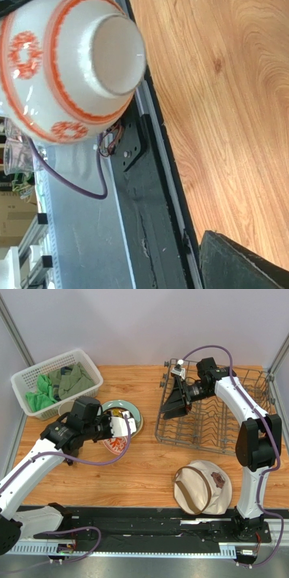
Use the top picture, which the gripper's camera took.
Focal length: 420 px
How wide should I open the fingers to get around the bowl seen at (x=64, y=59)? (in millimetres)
95 millimetres
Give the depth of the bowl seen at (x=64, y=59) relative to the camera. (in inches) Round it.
9 inches
